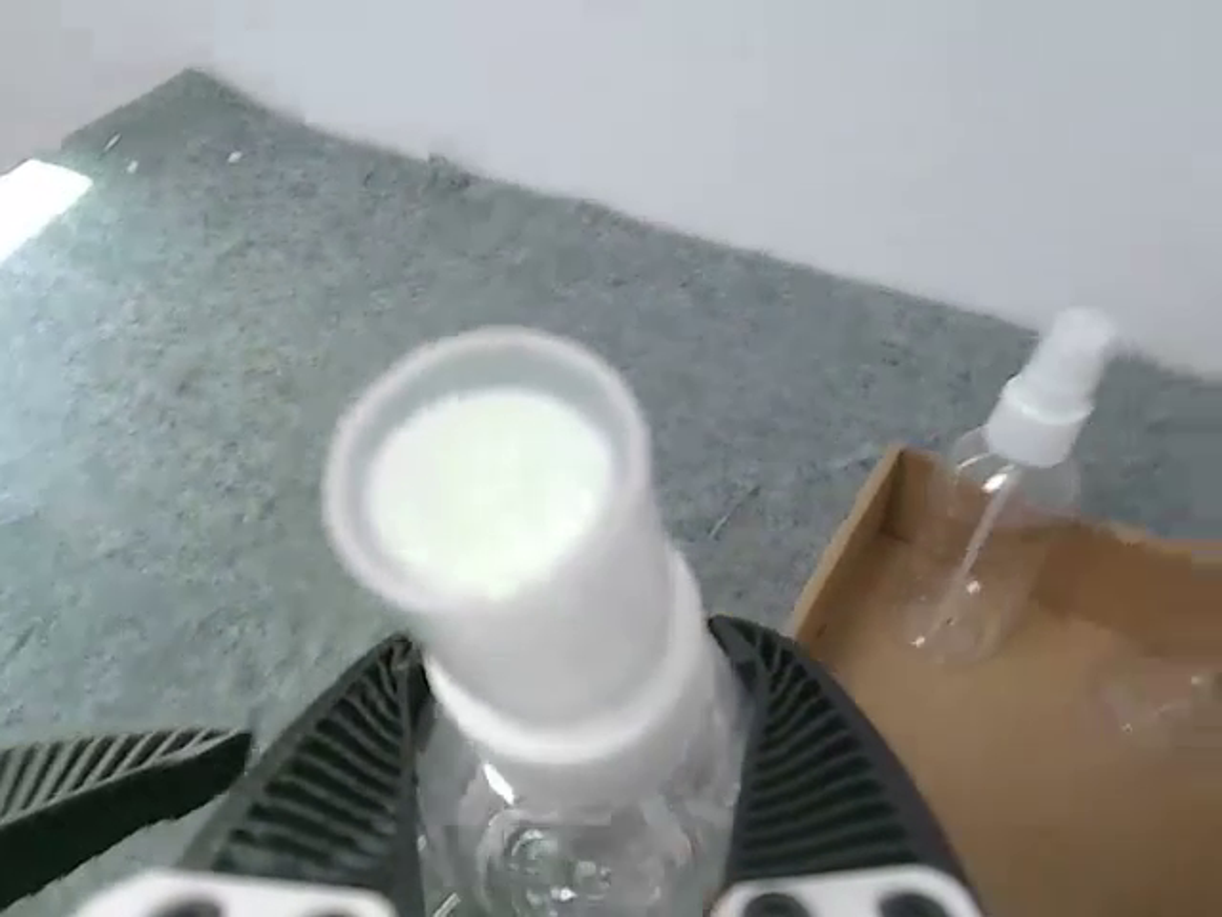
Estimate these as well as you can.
- In this photo, which way must the cardboard box at <1072, 820> travel vertically to reach the bottle at <1003, 488>: up or down?
[A] up
[B] down
- A
- From this view, does the bottle at <1003, 488> appear narrower than 9 centimeters?
[A] Yes
[B] No
- A
- To sit in the horizontal centre of the image, should the cardboard box at <1072, 820> move right or left?
[A] right
[B] left
- B
